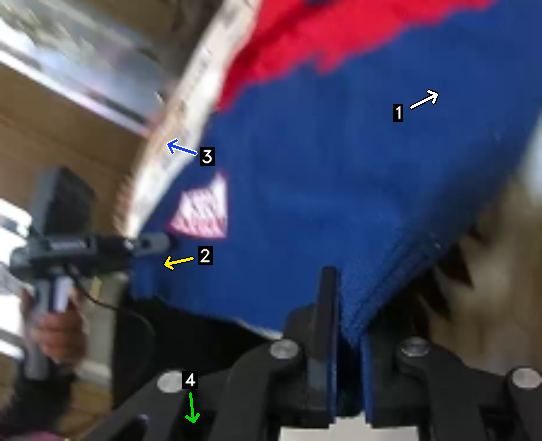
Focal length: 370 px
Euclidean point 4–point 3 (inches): 24.5
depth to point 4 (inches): 2.7
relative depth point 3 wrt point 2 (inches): 11.5
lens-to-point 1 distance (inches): 6.0
